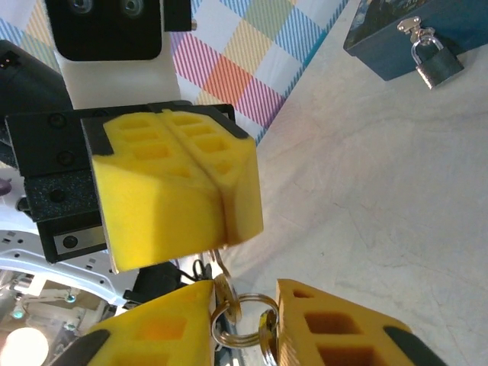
Would someone who claims the blue painted tin @ column 381, row 34 lies left of the image centre be mistaken? yes
Sweeping your eyes across from the left edge, would the blue painted tin @ column 381, row 34 be seen after or before the midpoint? after
Nudging the padlock sideways with fingers on its right side in the camera's view: toward the gripper or away from the gripper? toward the gripper
